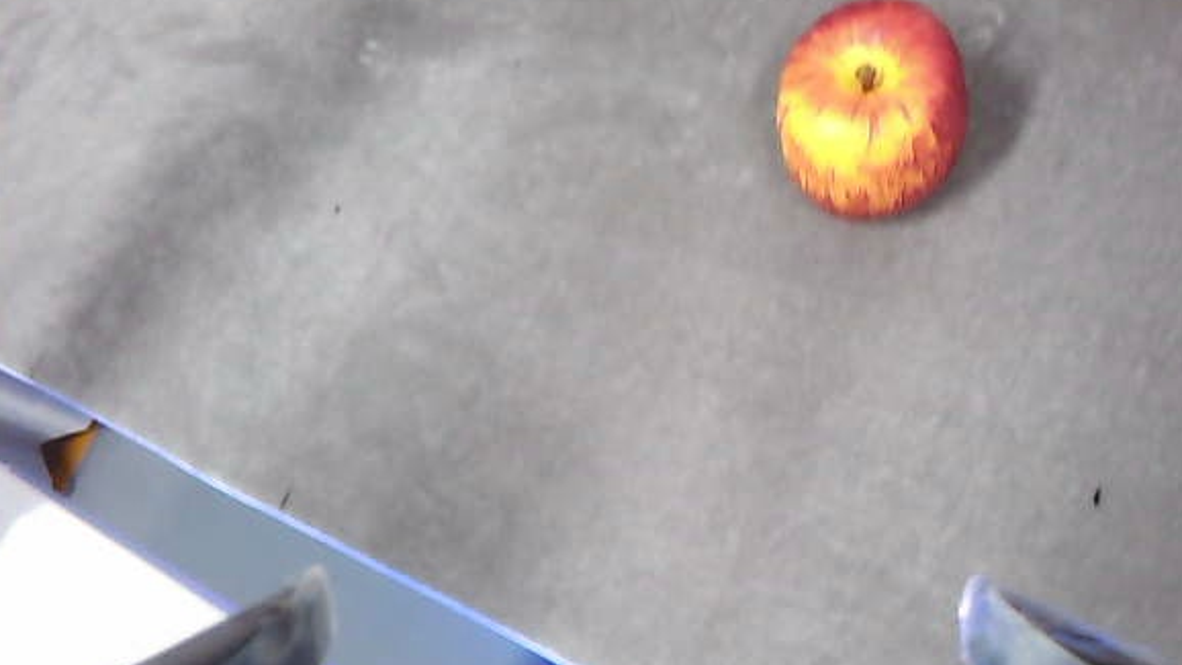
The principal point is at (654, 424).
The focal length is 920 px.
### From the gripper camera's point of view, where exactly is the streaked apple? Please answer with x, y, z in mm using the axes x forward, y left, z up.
319, -76, 110

